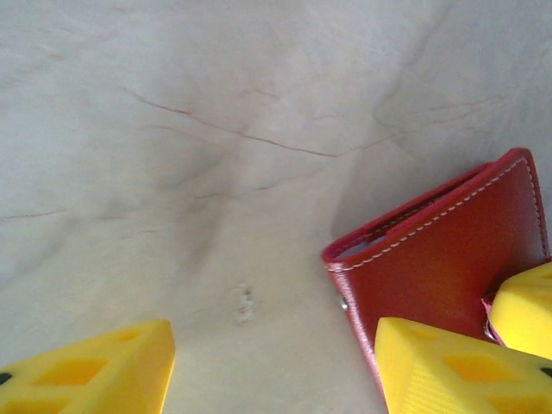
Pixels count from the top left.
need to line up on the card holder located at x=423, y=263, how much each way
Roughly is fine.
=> For the TCP to aim directly at the card holder, the required in-plane correction is 5 centimeters to the right and 1 centimeter up.
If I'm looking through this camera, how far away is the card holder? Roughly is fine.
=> The distance between the lens and the card holder is 10 centimeters.
